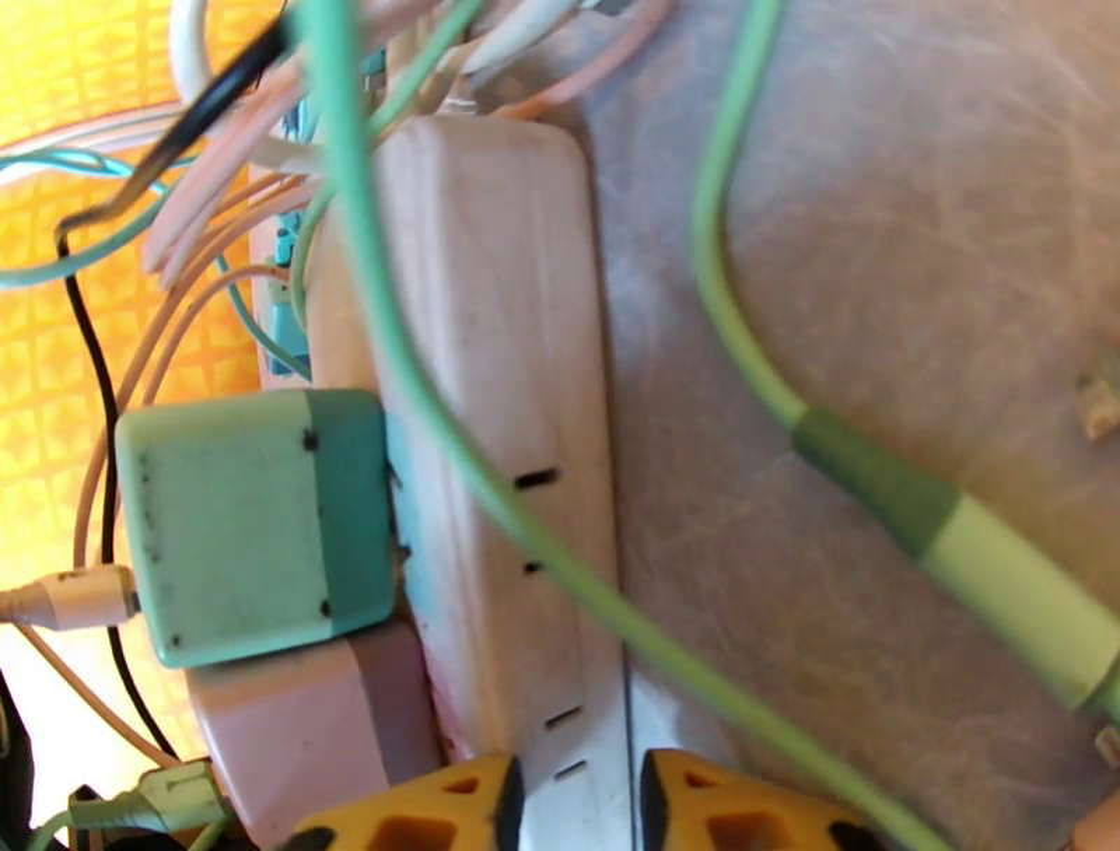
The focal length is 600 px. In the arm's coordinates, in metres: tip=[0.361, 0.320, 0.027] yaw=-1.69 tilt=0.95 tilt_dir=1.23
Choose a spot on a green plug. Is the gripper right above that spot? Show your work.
Green plug: pixel (254, 526)
Going straight down, the gripper lands at: (663, 712)
Gap right in the image ≈ -0.027 m
Gap up in the image ≈ 0.042 m
Image right, in the arm's axes = (cos(yaw), sin(yaw)) = (cos(-1.69), sin(-1.69)) = (-0.119, -0.993)
Image up, in the arm's axes = (-sin(yaw), cos(yaw)) = (0.993, -0.119)
Move = gap right × image right + gap up × image up = -0.027 × (-0.119, -0.993) + 0.042 × (0.993, -0.119) = (0.045, 0.022) m
New position = tip + move = (0.361, 0.320) + (0.045, 0.022) = (0.406, 0.342) m
Distance to move = √(0.045² + 0.022²) = 0.050 m
Lined up (within 0.02 m)? 0.050 ≥ 0.02, so no
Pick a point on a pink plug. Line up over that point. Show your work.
Pink plug: pixel (317, 756)
Going straight down, the gripper lands at: (663, 712)
Gap right in the image ≈ -0.024 m
Gap up in the image ≈ -0.001 m
Image right, in the arm's axes = (cos(yaw), sin(yaw)) = (cos(-1.69), sin(-1.69)) = (-0.119, -0.993)
Image up, in the arm's axes = (-sin(yaw), cos(yaw)) = (0.993, -0.119)
Move = gap right × image right + gap up × image up = -0.024 × (-0.119, -0.993) + (-0.001) × (0.993, -0.119) = (0.002, 0.024) m
New position = tip + move = (0.361, 0.320) + (0.002, 0.024) = (0.363, 0.344) m
Distance to move = √(0.002² + 0.024²) = 0.024 m
Lined up to begin with (within 0.02 m)? 0.024 ≥ 0.02, so no
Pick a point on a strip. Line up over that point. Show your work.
Strip: pixel (490, 349)
Going straight down, the gripper lands at: (663, 712)
Gap right in the image ≈ -0.013 m
Gap up in the image ≈ 0.064 m
Image right, in the arm's axes = (cos(yaw), sin(yaw)) = (cos(-1.69), sin(-1.69)) = (-0.119, -0.993)
Image up, in the arm's axes = (-sin(yaw), cos(yaw)) = (0.993, -0.119)
Move = gap right × image right + gap up × image up = -0.013 × (-0.119, -0.993) + 0.064 × (0.993, -0.119) = (0.065, 0.005) m
New position = tip + move = (0.361, 0.320) + (0.065, 0.005) = (0.426, 0.325) m
Distance to move = √(0.065² + 0.005²) = 0.065 m
Lined up to begin with (within 0.02 m)? 0.065 ≥ 0.02, so no
